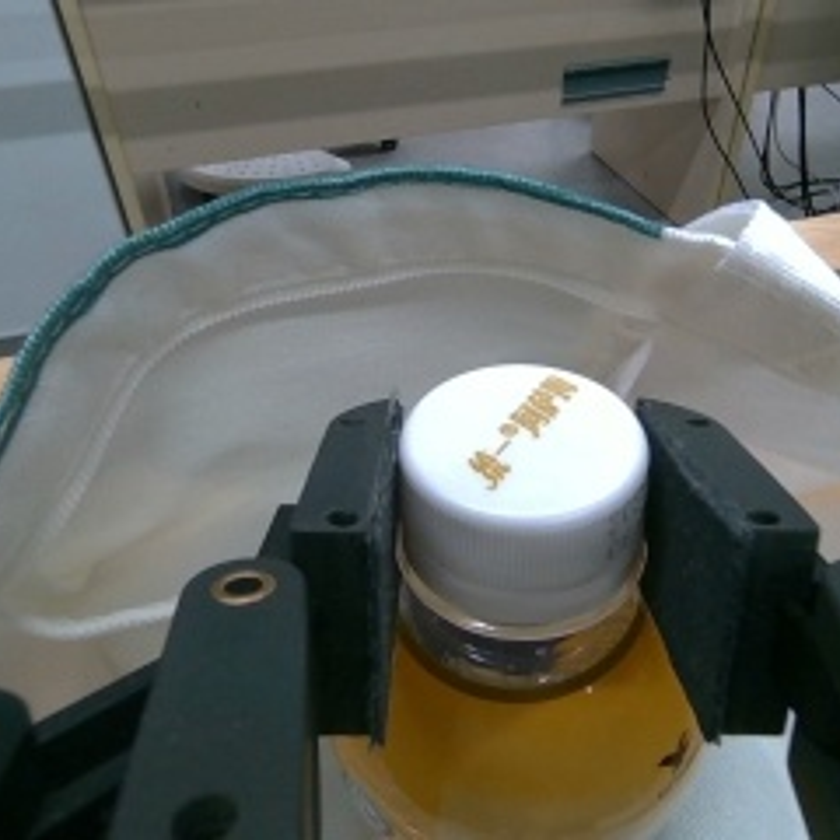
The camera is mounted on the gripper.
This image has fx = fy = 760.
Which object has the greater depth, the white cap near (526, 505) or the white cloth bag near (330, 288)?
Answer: the white cloth bag
